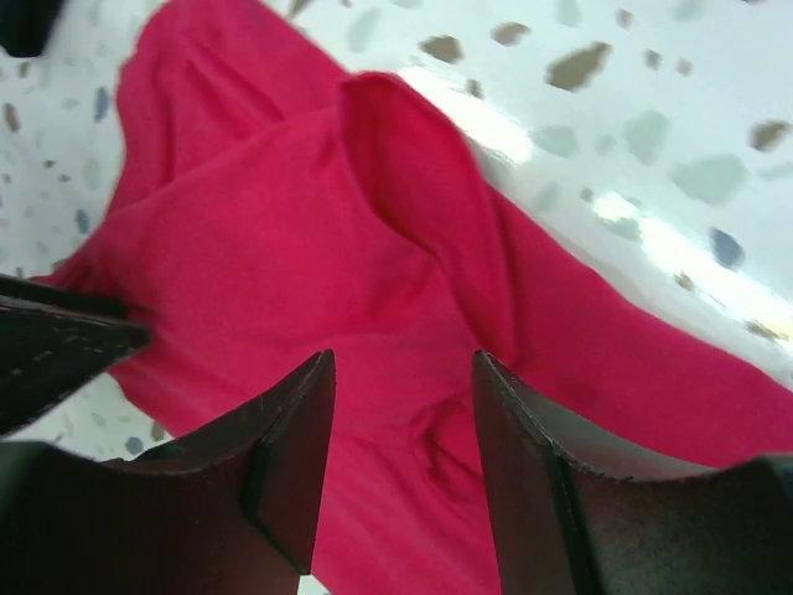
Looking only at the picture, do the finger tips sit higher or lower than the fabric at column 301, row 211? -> lower
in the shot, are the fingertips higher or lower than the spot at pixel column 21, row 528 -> higher
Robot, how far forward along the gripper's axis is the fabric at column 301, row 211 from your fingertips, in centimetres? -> 10.1
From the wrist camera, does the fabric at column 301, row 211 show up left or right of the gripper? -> left
